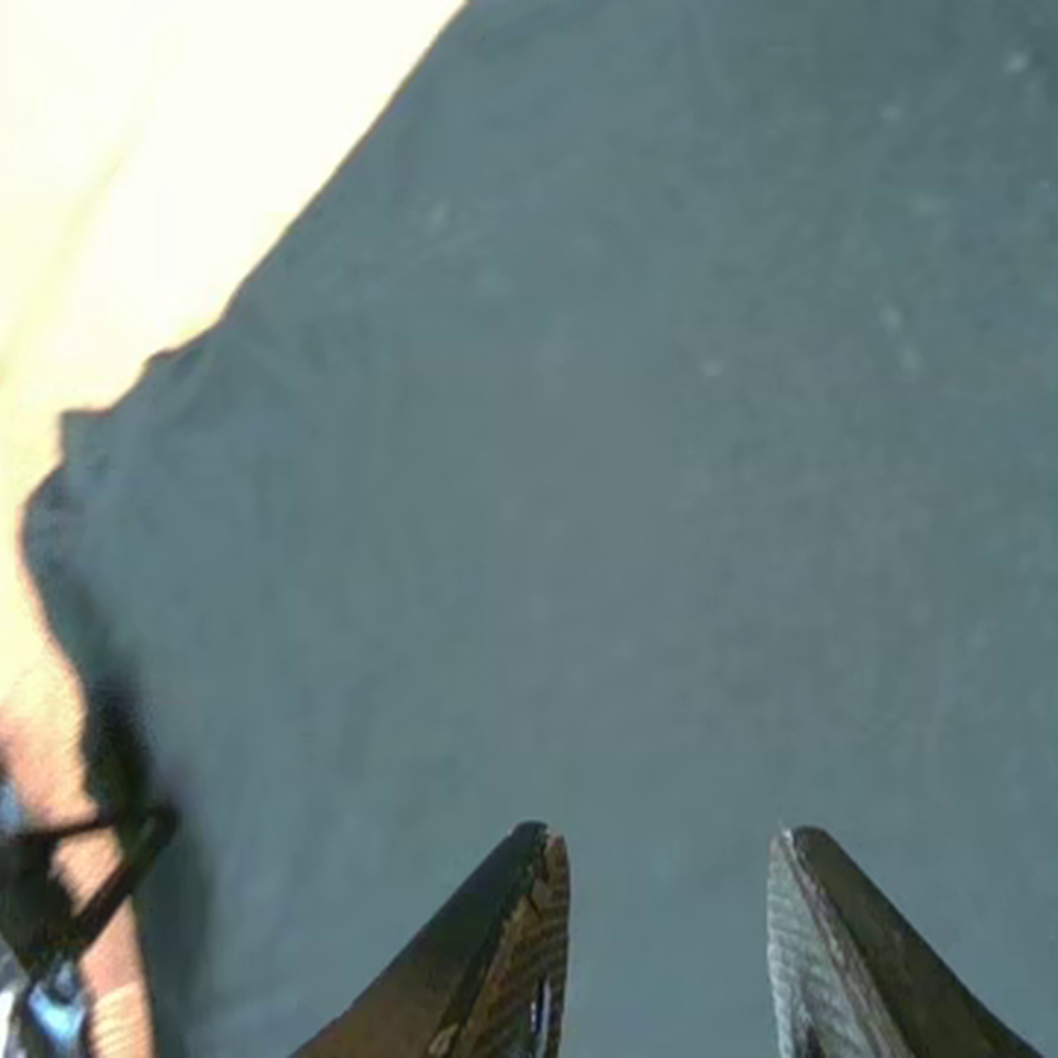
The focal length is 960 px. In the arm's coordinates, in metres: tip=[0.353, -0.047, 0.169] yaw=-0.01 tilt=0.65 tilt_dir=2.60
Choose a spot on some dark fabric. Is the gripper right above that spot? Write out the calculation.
Dark fabric: pixel (774, 456)
Spot straight below the gripper: (1056, 594)
Gap right in the picture ≈ -0.081 m
Gap up in the picture ≈ 0.033 m
Picture right, in the arm's axes = (cos(yaw), sin(yaw)) = (cos(-0.01), sin(-0.01)) = (1.000, -0.010)
Picture up, in the arm's axes = (-sin(yaw), cos(yaw)) = (0.010, 1.000)
Move = gap right × picture right + gap up × picture up = -0.081 × (1.000, -0.010) + 0.033 × (0.010, 1.000) = (-0.081, 0.034) m
Target = tip + move = (0.353, -0.047) + (-0.081, 0.034) = (0.272, -0.013) m
Distance to move = √((-0.081)² + 0.034²) = 0.088 m
Lined up (within 0.02 m)? 0.088 ≥ 0.02, so no
